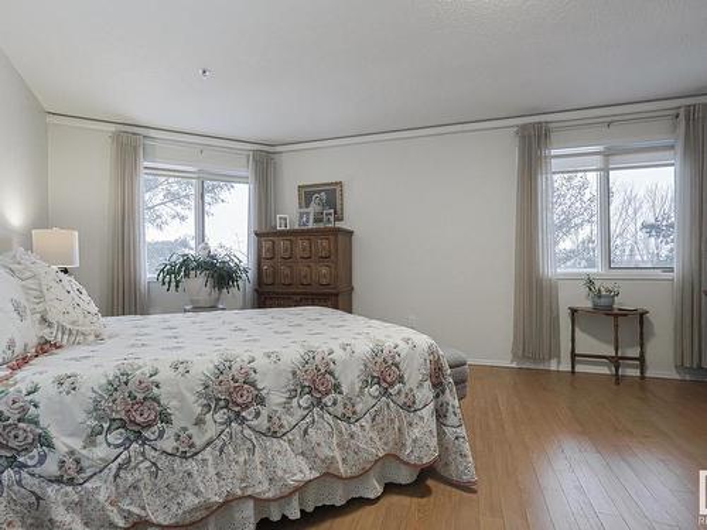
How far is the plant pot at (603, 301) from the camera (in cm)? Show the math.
Endpoints: (590, 302), (615, 302)
True size ≈ 22.5 cm
Size in the image = 615 − 590 = 25 px
Focal length ≈ 390 px
Distance = focal length × true size ÷ size in the image = 390 × 22.5 ÷ 25 = 351.0 cm
